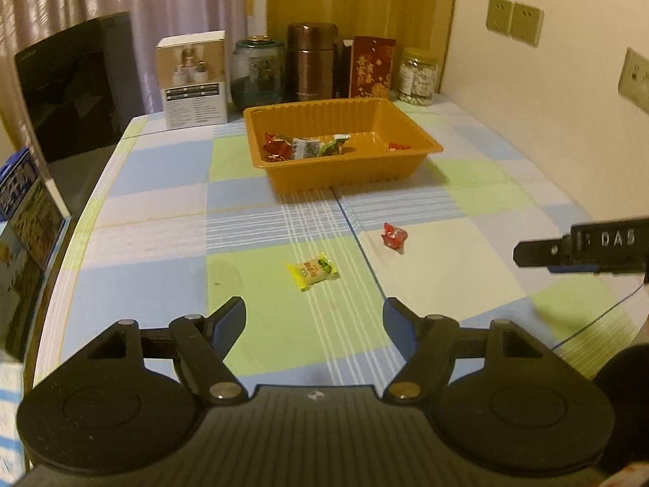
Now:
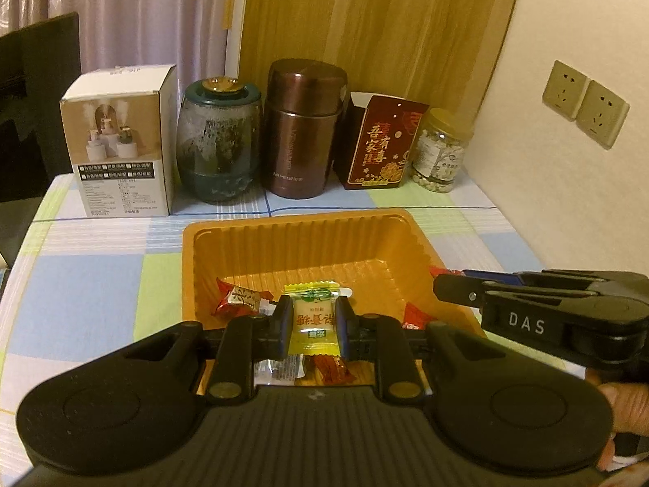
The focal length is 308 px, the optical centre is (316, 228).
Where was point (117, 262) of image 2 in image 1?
[194, 144]
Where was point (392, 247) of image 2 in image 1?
[379, 121]
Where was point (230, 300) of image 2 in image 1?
[274, 139]
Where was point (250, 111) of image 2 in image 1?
[278, 51]
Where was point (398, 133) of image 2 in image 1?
[379, 61]
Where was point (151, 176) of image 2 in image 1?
[217, 93]
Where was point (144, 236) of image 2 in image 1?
[211, 132]
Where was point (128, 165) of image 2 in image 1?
[201, 87]
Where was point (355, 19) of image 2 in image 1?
out of view
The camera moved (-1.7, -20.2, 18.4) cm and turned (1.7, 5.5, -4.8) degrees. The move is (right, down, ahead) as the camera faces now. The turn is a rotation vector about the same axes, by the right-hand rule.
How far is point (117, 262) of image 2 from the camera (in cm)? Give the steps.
In image 1: (194, 144)
Lens distortion: too large to triangulate
Depth by eye ~ 31.8 cm
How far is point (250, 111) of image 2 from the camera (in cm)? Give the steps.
In image 1: (278, 51)
Lens distortion: too large to triangulate
Depth by eye ~ 36.3 cm
